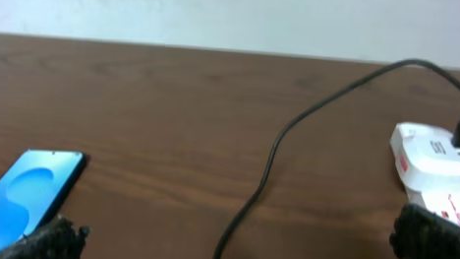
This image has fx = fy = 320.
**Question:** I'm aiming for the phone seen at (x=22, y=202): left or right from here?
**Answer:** Left, judging by the image.

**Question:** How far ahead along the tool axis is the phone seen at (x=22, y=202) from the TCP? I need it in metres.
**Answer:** I'd say 0.168 m.

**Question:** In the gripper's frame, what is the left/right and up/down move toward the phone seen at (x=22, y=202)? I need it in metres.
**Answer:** It's 0.192 m left and 0.118 m down in the gripper's frame.

